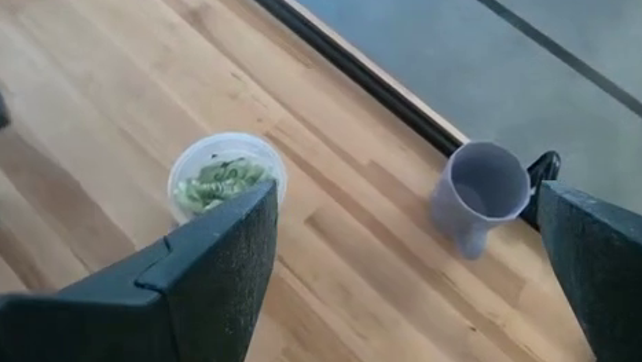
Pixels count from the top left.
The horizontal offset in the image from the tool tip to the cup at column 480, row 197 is 110 mm to the right.
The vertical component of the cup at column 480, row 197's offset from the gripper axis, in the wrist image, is 204 mm down.
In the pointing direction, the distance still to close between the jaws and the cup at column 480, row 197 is 351 mm.
